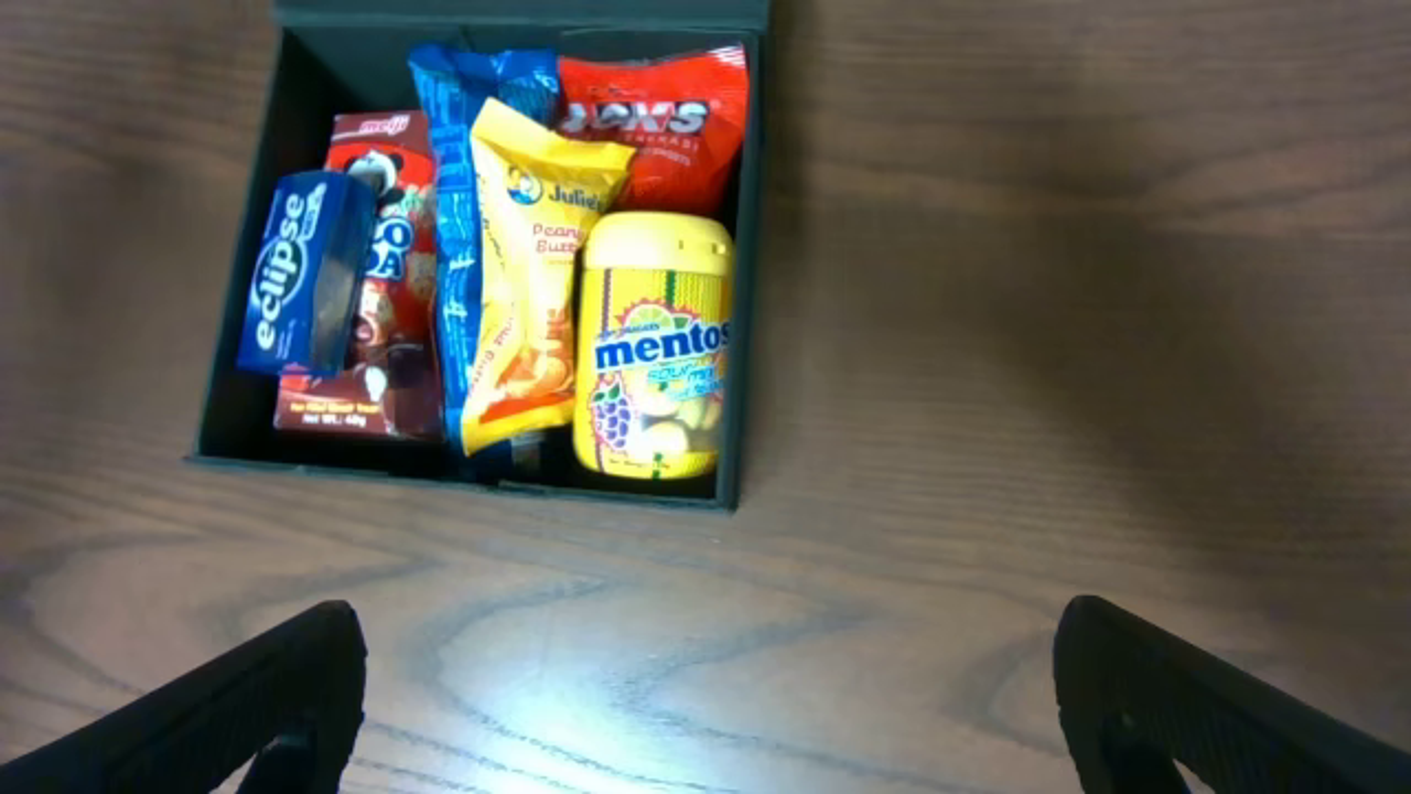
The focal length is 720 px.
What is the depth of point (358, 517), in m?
0.33
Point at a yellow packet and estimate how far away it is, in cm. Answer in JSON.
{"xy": [552, 177], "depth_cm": 24.9}
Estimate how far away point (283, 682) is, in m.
0.08
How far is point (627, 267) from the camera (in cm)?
24.4
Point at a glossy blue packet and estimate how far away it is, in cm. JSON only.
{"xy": [311, 263], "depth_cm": 26.2}
